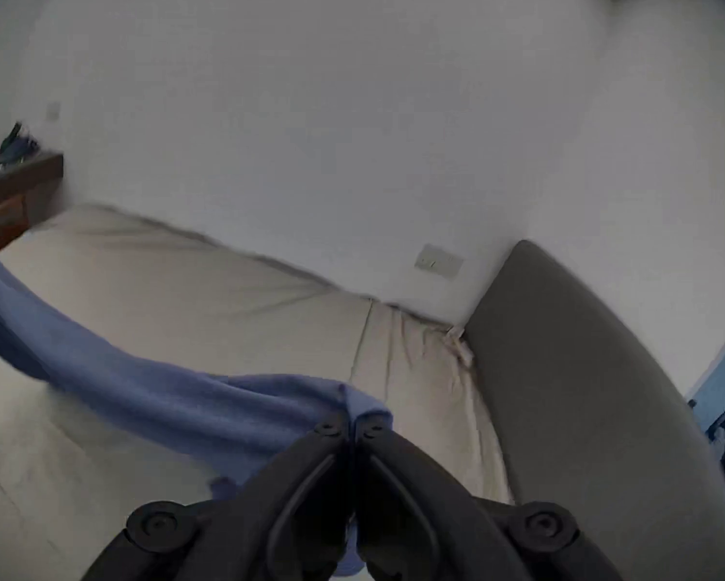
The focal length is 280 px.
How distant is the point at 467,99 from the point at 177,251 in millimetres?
1183

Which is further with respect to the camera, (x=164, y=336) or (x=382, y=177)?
(x=382, y=177)

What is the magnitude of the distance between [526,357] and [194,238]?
4.283 ft

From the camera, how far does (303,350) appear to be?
29.77 inches

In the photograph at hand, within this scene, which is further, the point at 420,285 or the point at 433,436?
the point at 420,285

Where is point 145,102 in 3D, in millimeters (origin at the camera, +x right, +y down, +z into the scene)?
(-874, -785, 714)

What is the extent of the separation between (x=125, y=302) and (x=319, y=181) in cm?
75.2

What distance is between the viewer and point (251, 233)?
3.389ft

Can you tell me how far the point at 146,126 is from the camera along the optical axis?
30.41 inches

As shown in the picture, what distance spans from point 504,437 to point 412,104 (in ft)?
3.58

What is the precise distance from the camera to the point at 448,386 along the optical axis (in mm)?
856

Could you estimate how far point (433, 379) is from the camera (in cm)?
86.1

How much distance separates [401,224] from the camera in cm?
100.3

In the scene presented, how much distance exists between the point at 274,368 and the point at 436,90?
3.255 ft

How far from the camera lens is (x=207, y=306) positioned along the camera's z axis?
73.9 centimetres

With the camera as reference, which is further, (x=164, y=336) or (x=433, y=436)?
(x=433, y=436)

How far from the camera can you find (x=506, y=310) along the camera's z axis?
3.032 feet

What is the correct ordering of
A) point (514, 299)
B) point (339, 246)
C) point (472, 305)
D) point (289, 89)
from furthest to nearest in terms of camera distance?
point (472, 305)
point (339, 246)
point (514, 299)
point (289, 89)

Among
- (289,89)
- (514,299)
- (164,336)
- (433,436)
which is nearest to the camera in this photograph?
(164,336)

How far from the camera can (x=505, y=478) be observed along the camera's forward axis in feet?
1.94

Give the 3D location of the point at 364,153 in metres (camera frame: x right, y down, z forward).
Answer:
(0.011, -0.468, 0.875)

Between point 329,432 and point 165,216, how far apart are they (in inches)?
50.89

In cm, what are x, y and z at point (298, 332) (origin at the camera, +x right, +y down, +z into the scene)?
(-19.4, 12.6, 81.1)
